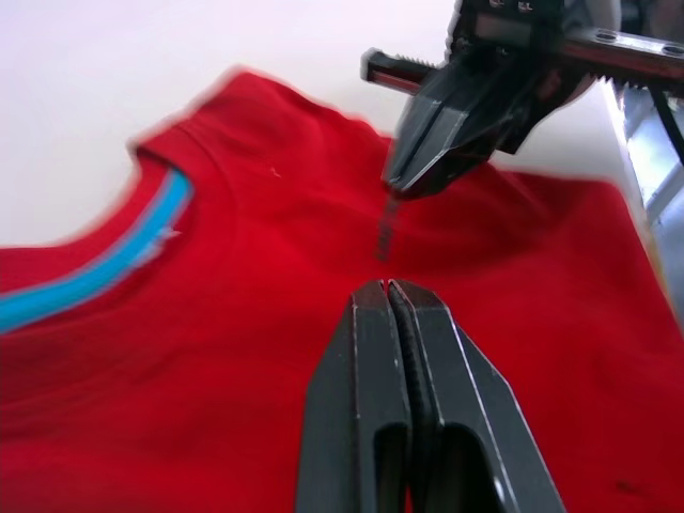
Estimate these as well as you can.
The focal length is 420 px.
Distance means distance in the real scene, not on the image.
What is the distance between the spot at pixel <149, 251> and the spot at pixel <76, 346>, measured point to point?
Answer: 2.0 in
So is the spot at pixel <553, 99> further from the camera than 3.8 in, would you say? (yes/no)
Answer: yes
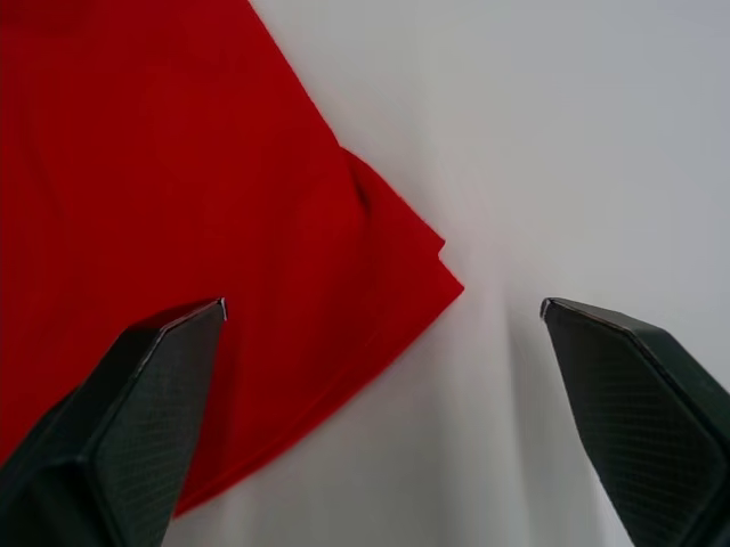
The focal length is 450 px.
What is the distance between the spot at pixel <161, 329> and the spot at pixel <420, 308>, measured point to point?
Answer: 2.7 in
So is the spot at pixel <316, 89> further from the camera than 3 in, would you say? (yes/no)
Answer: yes
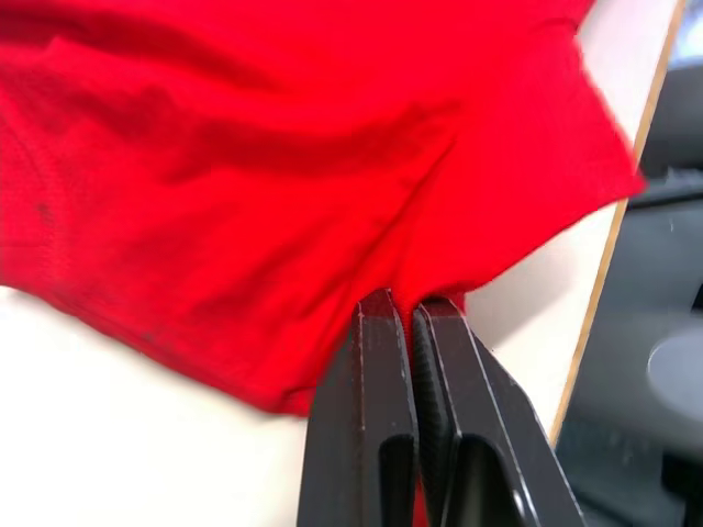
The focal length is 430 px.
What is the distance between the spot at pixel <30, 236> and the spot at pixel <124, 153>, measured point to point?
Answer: 1.4 in
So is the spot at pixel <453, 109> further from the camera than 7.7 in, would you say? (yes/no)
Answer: no
